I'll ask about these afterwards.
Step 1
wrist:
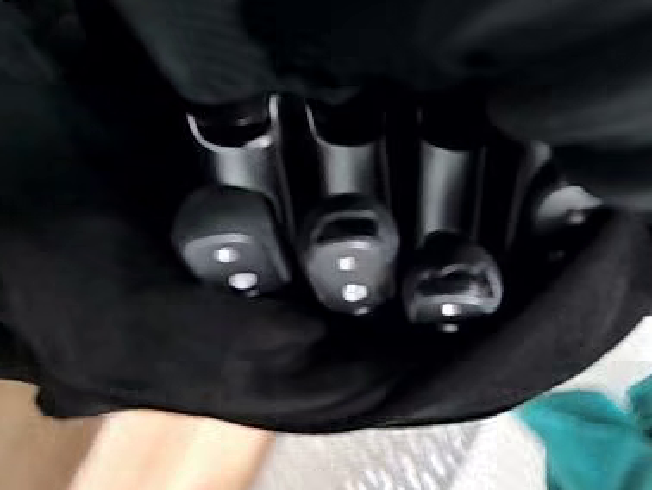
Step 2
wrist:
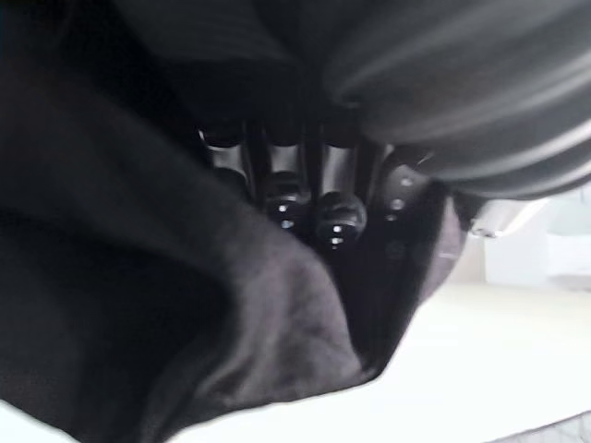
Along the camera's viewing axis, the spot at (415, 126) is 63 millimeters out.
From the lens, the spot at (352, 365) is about 91 millimeters away.
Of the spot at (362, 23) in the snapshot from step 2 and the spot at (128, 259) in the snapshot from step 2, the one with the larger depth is the spot at (128, 259) in the snapshot from step 2.
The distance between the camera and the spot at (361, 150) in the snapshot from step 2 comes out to 78 millimeters.
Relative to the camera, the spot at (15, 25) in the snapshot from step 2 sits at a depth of 69 millimeters.
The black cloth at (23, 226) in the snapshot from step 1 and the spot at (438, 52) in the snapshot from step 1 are 73 millimeters apart.
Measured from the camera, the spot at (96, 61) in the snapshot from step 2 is 85 millimeters away.
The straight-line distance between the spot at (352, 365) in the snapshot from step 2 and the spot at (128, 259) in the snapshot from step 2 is 75 millimeters.
